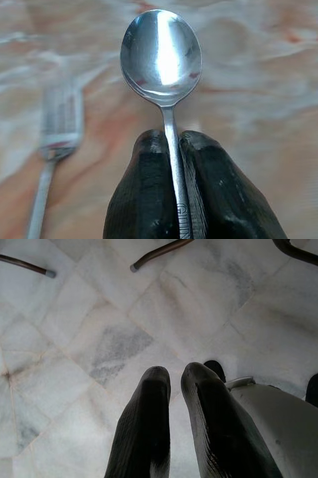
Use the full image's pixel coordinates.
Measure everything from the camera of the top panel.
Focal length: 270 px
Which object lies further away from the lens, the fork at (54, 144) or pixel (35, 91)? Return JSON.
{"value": "pixel (35, 91)"}
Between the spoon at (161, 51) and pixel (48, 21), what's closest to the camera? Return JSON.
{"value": "spoon at (161, 51)"}
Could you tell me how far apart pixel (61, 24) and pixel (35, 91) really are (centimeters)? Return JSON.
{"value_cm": 10.2}
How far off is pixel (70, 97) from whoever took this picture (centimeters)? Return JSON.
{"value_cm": 17.2}
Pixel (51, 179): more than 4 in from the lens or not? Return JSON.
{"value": true}
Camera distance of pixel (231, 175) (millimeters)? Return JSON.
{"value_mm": 70}
